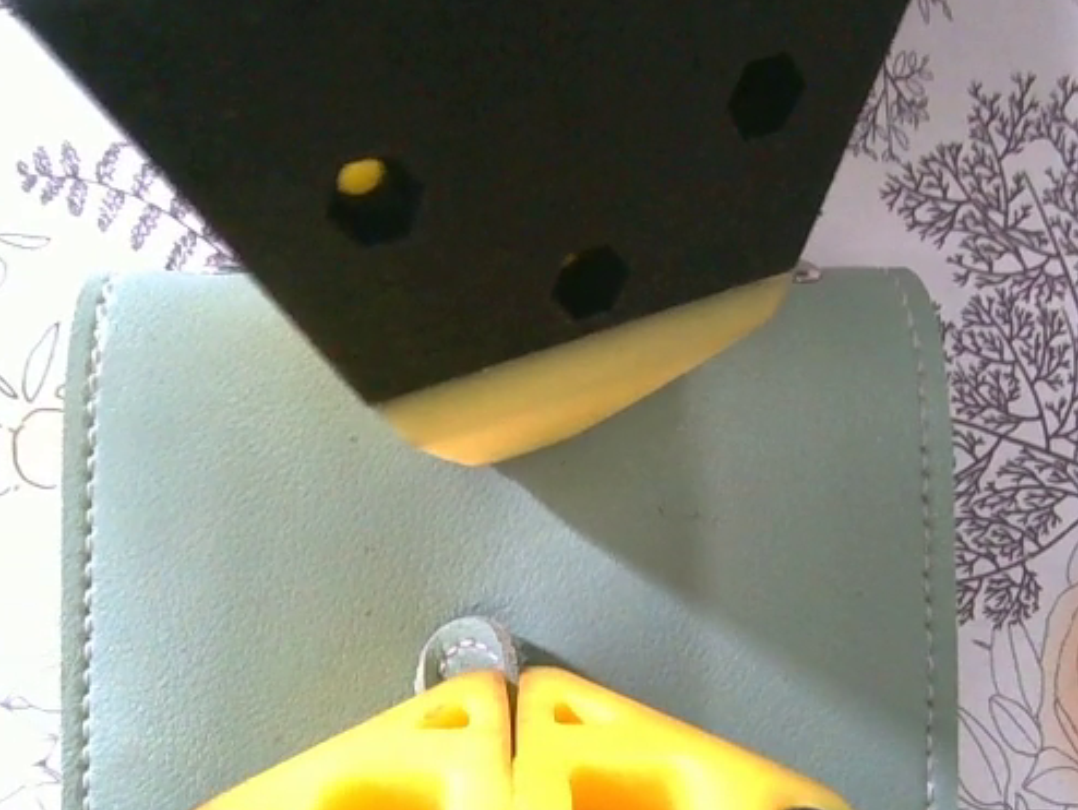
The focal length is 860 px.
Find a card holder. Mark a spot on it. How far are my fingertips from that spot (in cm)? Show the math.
Where the fingertips would meet: pixel (510, 717), depth ≈ 9.3 cm
Card holder: pixel (734, 555), depth ≈ 10.6 cm
Forward = object depth − fingertip depth = 10.6 − 9.3 = 1.3 cm
Right of the fingertips ≈ 2.8 cm
Down from the fingertips ≈ -1.5 cm
Straight-line distance = √(forward² + right² + down²) = √(1.3² + 2.8² + (-1.5)²) = 3.4 cm
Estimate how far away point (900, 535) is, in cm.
10.8
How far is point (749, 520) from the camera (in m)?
0.106
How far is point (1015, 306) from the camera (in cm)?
12.5
